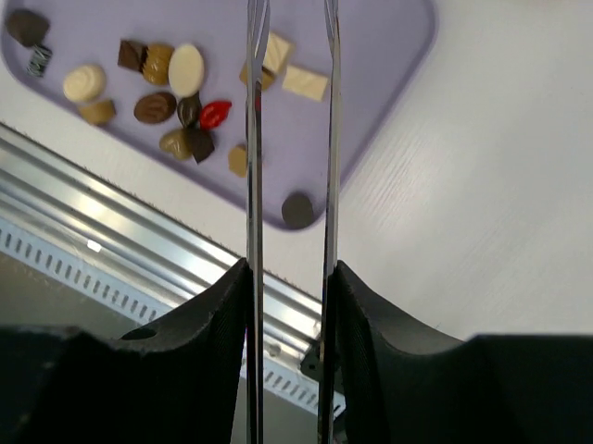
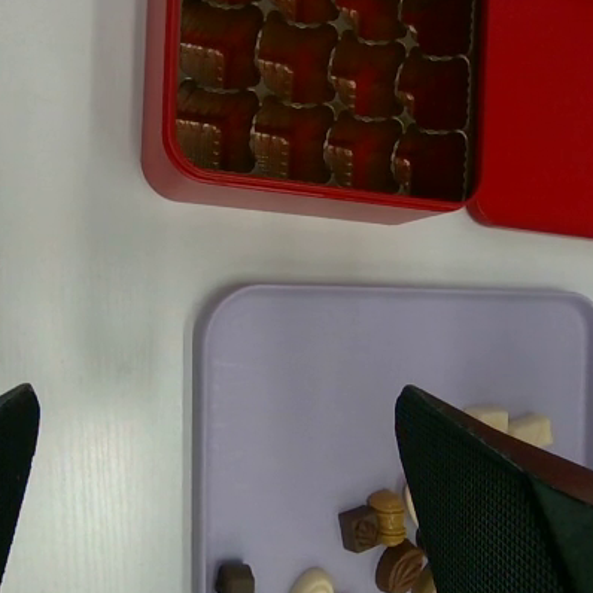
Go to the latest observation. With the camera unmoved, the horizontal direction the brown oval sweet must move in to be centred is left.
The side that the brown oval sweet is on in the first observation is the left.
